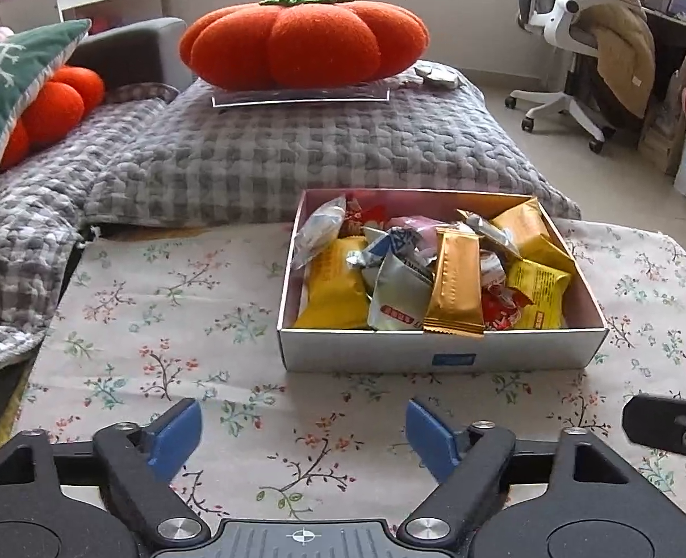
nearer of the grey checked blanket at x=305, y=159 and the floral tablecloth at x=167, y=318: The floral tablecloth
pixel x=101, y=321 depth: 34 centimetres
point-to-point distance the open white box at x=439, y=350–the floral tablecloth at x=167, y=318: 23 centimetres
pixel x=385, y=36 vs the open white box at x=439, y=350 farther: Pixel x=385, y=36
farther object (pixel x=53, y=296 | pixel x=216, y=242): Pixel x=216, y=242
